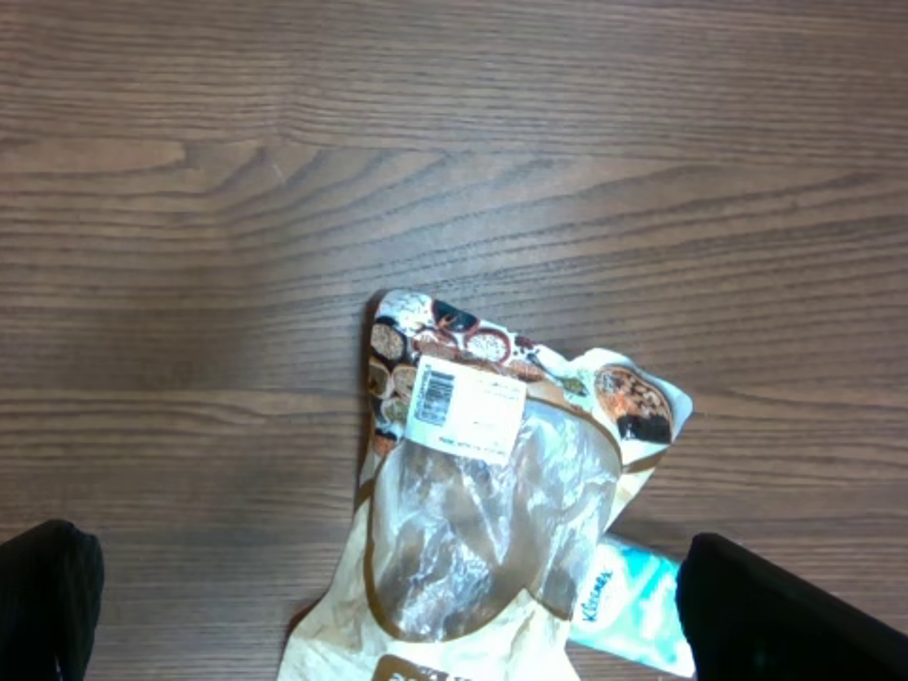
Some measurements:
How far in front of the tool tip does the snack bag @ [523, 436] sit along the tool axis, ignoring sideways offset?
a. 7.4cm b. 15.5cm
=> b
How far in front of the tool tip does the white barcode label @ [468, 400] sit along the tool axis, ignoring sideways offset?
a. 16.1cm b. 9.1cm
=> a
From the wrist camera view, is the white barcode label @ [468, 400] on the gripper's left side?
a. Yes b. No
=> b
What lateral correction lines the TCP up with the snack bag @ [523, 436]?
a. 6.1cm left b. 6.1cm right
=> b
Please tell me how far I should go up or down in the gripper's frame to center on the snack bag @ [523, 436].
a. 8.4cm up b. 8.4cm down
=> b
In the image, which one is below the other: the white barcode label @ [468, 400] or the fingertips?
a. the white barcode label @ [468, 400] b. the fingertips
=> b
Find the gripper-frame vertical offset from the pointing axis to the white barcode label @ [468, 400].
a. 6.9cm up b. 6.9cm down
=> b
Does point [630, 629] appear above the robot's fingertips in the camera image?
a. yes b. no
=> b
